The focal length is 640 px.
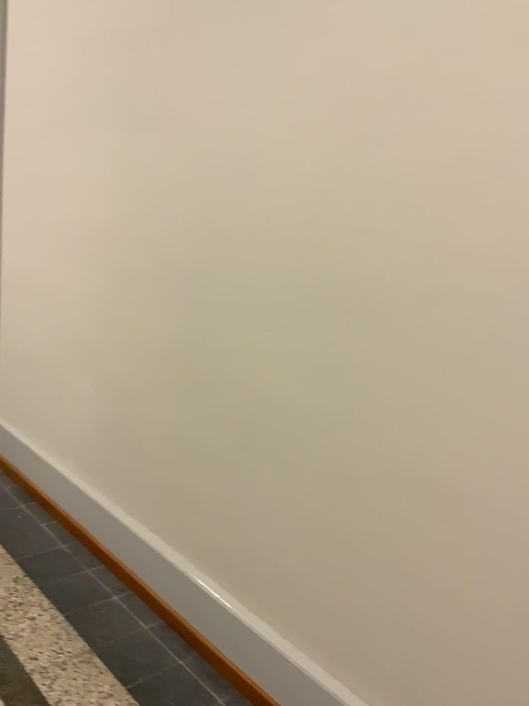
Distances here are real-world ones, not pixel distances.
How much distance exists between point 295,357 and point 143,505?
0.99 meters

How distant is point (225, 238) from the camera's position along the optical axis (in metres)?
1.92

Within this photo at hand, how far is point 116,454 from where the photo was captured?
2.49 metres

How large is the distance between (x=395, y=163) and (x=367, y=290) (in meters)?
0.30

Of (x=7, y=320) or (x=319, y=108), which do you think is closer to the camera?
(x=319, y=108)

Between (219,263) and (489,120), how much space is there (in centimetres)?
91

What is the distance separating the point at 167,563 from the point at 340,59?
1649 millimetres

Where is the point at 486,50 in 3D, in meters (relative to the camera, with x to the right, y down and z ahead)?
(0.44, -0.60, 1.29)

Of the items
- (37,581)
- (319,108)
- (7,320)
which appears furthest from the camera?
(7,320)

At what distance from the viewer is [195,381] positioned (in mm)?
2081

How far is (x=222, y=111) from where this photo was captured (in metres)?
1.90

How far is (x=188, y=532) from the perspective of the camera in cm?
216

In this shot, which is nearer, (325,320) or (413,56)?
(413,56)

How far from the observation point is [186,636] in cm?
210

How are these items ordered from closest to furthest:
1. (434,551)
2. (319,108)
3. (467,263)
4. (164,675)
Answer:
(467,263) → (434,551) → (319,108) → (164,675)

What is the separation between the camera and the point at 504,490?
1.32 m

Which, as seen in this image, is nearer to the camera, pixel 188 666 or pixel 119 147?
pixel 188 666

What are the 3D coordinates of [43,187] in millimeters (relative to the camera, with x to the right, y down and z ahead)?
(-968, -726, 2822)

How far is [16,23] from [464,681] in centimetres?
313

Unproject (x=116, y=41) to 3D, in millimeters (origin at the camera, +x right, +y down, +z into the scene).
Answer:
(-527, -1107, 2294)

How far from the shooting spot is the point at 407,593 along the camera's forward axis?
1514 millimetres

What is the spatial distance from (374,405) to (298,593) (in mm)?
617

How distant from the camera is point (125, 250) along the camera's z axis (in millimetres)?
2348
